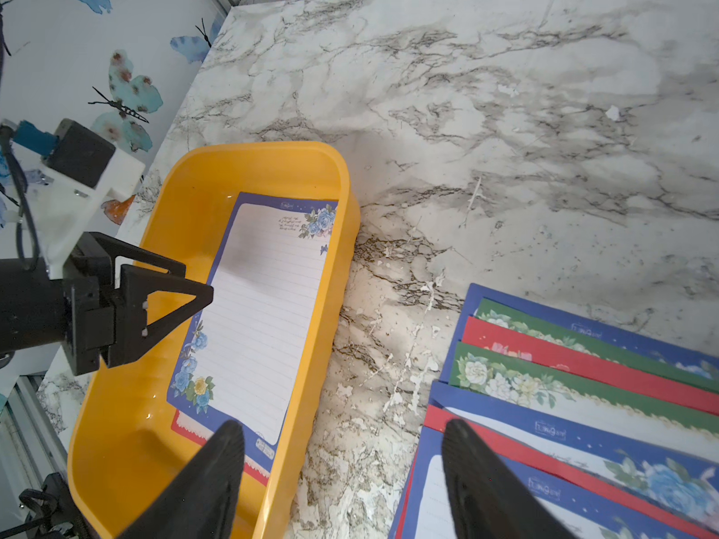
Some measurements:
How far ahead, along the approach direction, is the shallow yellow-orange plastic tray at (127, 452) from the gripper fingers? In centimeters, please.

14.5 cm more.

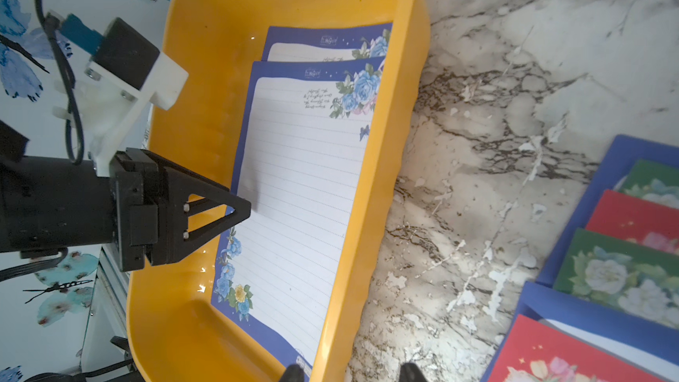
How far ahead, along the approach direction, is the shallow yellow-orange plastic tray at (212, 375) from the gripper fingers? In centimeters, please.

10.6 cm more.

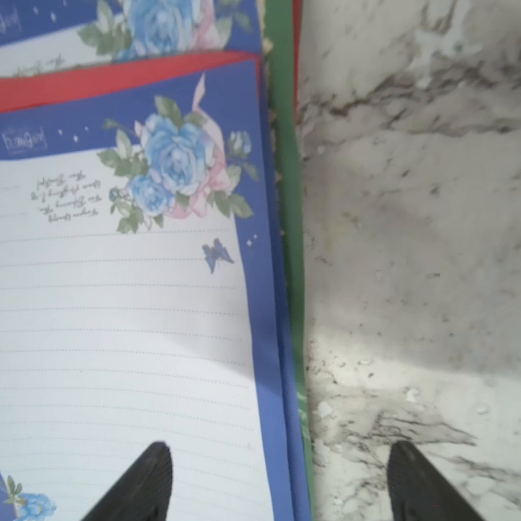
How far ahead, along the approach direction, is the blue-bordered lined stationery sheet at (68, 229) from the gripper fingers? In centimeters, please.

5.4 cm more.

